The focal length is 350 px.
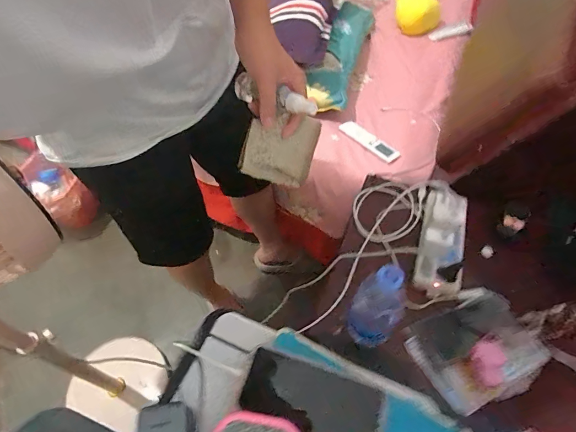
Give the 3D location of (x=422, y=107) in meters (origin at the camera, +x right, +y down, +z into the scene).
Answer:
(0.409, -0.333, 1.089)

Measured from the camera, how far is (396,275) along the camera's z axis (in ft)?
1.50

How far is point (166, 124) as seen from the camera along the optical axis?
0.47 m

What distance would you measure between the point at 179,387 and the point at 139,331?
2.943ft

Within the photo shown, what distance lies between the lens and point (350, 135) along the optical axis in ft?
3.31

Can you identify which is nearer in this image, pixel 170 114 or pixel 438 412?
pixel 438 412

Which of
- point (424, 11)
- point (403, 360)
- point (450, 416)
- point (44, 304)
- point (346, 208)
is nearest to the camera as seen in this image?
point (450, 416)

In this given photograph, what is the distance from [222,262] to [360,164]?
713 mm

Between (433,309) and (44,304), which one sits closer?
(433,309)

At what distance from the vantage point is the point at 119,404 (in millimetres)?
982

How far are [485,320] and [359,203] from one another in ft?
1.01

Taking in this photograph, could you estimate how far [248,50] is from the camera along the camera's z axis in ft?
1.45

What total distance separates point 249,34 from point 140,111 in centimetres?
16.8

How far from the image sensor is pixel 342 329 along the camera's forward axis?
615mm

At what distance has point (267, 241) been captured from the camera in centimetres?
111.3

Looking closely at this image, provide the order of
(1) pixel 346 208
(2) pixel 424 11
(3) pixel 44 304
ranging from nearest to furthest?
(1) pixel 346 208
(3) pixel 44 304
(2) pixel 424 11

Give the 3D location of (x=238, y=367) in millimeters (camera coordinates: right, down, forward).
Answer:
(-63, 191, 441)

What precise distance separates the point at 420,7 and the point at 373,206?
0.88m

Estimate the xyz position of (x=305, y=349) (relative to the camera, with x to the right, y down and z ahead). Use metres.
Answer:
(0.022, 0.172, 0.457)

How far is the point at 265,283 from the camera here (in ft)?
4.43

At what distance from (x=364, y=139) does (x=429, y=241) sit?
1.499 ft

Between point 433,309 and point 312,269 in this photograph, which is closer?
point 433,309

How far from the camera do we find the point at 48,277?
109.3 cm
